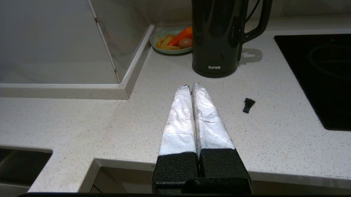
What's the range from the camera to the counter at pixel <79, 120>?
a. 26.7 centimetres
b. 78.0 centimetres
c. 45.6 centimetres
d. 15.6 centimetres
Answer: c. 45.6 centimetres
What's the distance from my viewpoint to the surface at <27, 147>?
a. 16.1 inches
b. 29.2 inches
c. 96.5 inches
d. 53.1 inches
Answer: a. 16.1 inches
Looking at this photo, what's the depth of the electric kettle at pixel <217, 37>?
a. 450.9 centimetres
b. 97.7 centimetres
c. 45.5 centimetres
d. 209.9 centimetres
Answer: c. 45.5 centimetres
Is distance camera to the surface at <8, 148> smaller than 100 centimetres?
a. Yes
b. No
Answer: a. Yes
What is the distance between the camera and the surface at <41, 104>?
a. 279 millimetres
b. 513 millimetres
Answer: b. 513 millimetres
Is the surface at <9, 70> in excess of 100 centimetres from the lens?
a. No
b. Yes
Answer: a. No
